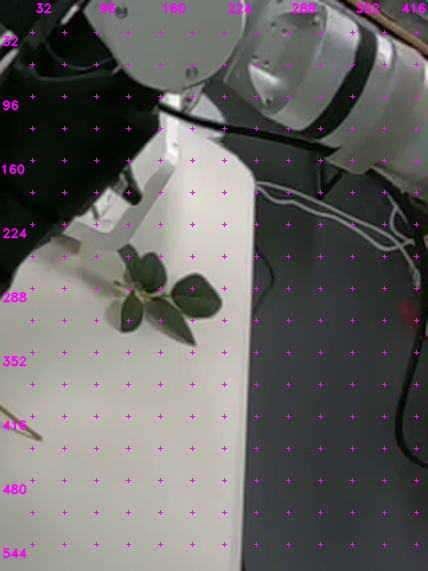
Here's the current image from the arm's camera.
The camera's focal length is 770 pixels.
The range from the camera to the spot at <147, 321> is 70.0 centimeters.
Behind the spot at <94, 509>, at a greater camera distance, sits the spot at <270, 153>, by 281.5 centimeters.
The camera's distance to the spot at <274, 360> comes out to 222.2 centimeters.
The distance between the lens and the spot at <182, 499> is 57.1 centimeters.
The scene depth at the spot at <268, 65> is 39.9 centimeters.
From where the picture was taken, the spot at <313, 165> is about 352.0 centimeters away.
